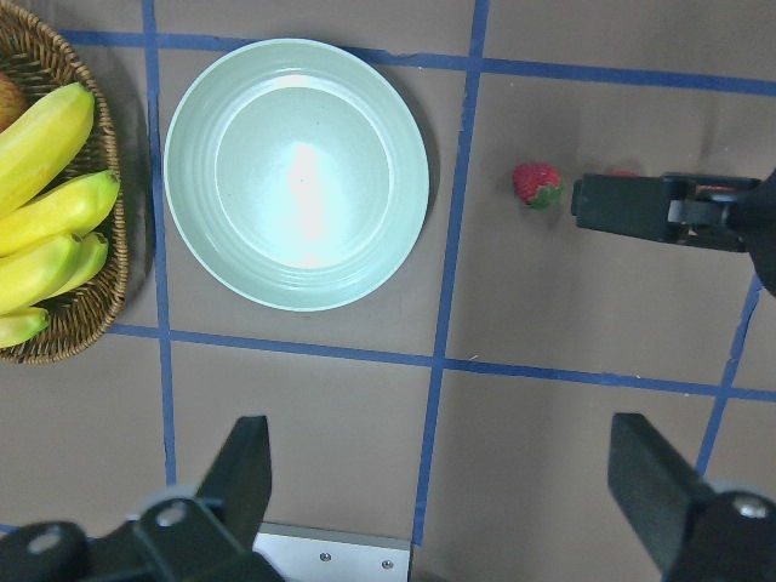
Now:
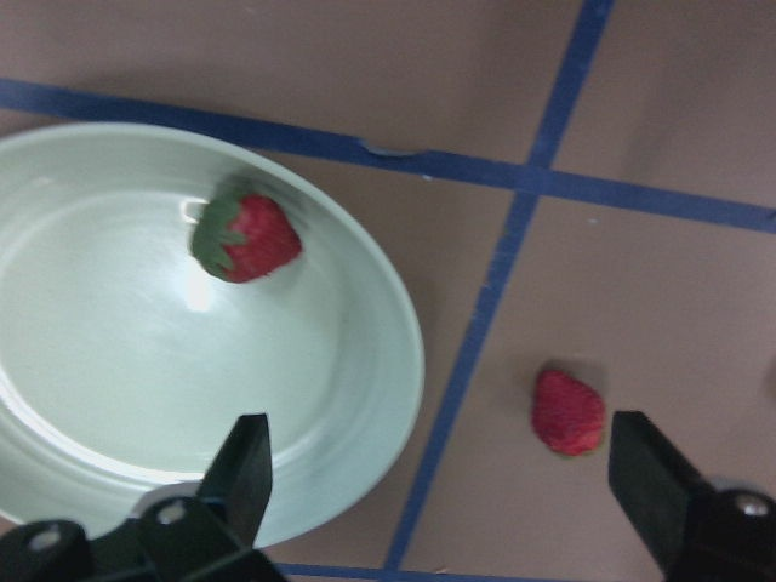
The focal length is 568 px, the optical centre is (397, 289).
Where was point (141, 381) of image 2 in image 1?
[282, 198]
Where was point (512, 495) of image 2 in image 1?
[502, 286]
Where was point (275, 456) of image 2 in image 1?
[353, 247]
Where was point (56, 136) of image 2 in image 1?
[255, 49]
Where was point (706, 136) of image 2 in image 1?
[560, 30]
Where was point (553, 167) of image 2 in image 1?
[483, 56]
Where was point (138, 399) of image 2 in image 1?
[280, 211]
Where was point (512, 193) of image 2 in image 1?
[465, 72]
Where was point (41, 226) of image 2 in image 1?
[242, 105]
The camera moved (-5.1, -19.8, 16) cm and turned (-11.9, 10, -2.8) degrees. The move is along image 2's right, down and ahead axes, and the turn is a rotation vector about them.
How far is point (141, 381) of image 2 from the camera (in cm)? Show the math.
Same point in image 1: (282, 198)
Lens distortion: small
Corrected for the turn = (282, 198) rotated by (11.9, -10, 2.8) degrees = (171, 53)
Parallax in y = 53 - 381 = -328 px
Pixels from centre = 53 - 289 = -236 px
Depth = (focal length * move down - pixels from centre * move ahead) / parallax = (568 * (-19.8) - (-236) * 16) / (-328) = (-11246.4 - (-3776)) / (-328) = -7470.4 / (-328) = 22.8 cm
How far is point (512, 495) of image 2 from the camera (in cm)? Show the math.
Same point in image 1: (502, 286)
Lens distortion: small
Corrected for the turn = (502, 286) rotated by (11.9, -10, 2.8) degrees = (406, 170)
Parallax in y = 170 - 495 = -325 px
Pixels from centre = 170 - 289 = -119 px
Depth = (focal length * move down - pixels from centre * move ahead) / parallax = (568 * (-19.8) - (-119) * 16) / (-325) = (-11246.4 - (-1904)) / (-325) = -9342.4 / (-325) = 28.7 cm
